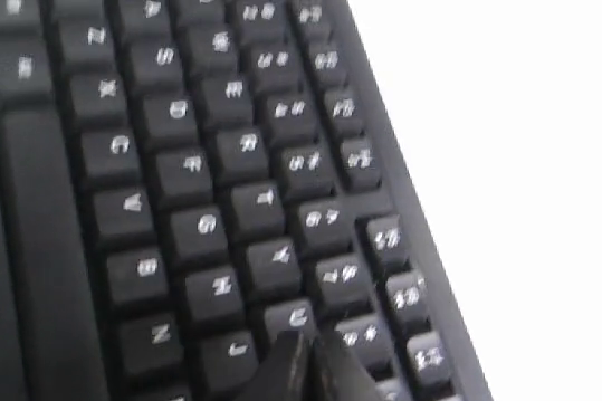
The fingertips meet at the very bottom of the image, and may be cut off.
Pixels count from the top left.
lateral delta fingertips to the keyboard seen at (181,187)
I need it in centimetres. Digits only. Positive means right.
-3.7
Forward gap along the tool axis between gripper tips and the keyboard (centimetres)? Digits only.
5.9
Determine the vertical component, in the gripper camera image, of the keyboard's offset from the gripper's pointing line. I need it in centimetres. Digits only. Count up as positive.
3.3
